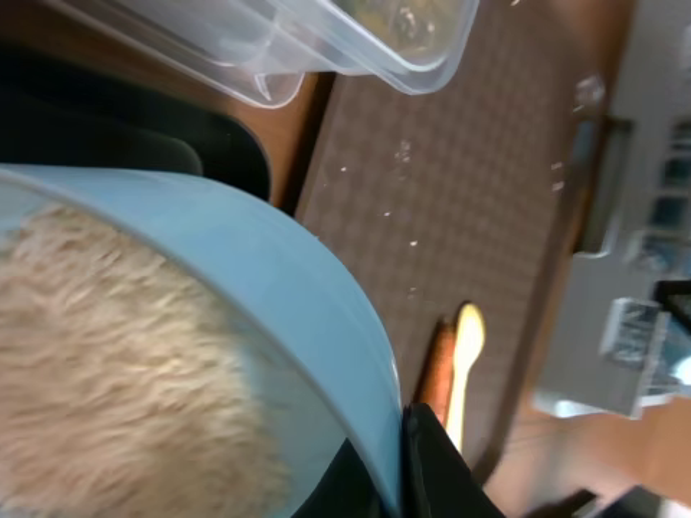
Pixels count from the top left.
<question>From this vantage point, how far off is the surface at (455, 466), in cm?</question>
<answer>6.4</answer>
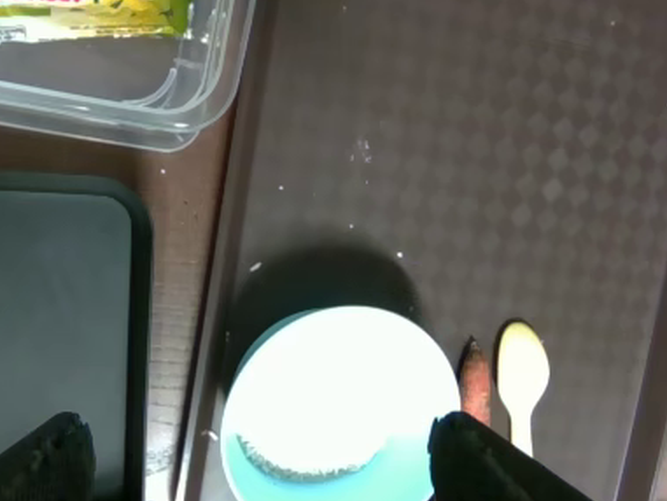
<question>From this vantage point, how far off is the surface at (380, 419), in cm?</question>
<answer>32.4</answer>
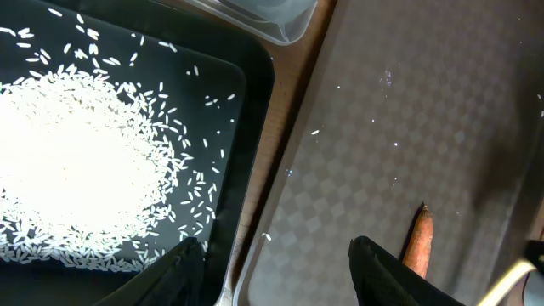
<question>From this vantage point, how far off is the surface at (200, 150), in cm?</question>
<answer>20.4</answer>
